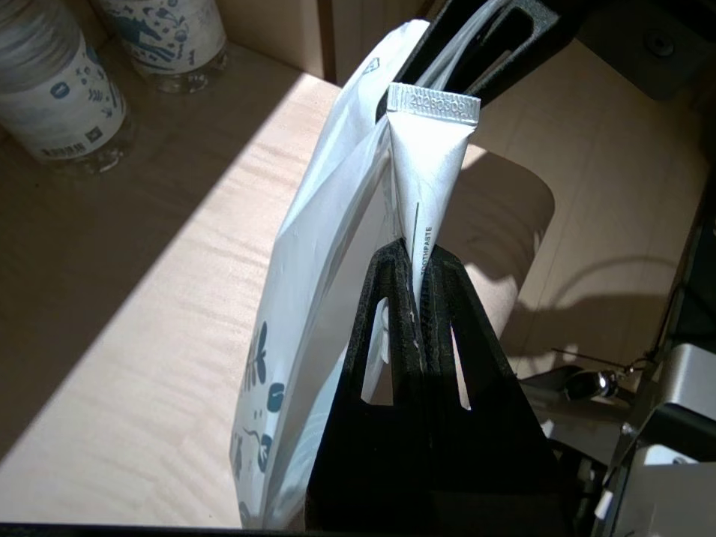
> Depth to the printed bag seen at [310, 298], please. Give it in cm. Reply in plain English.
I'd say 14 cm.
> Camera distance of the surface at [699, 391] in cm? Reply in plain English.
Somewhere near 35 cm.
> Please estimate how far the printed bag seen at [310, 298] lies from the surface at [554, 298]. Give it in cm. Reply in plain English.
I get 104 cm.
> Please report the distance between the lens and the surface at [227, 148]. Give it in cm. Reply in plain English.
Its depth is about 34 cm.
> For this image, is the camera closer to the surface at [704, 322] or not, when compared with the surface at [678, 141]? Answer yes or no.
Yes.
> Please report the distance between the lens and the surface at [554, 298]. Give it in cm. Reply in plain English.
Estimated at 108 cm.
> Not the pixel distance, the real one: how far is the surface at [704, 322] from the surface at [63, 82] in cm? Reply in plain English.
Around 48 cm.
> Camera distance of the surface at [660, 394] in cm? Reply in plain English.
It's about 36 cm away.
